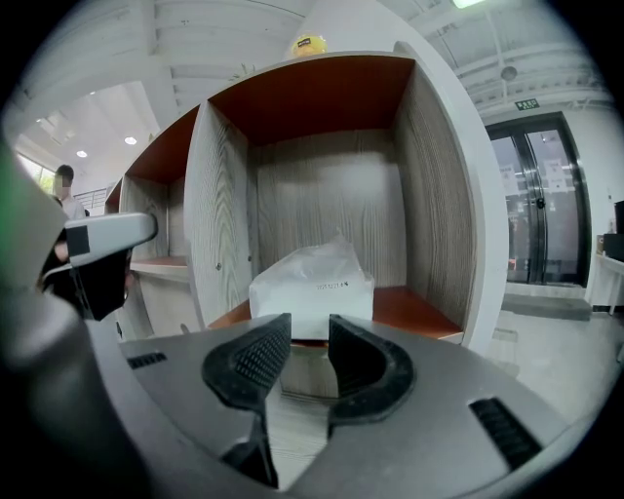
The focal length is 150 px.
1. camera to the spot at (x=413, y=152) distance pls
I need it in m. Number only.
0.149
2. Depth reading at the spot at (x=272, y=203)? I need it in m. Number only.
0.244
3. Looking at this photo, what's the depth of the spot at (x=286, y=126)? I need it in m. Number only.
0.197
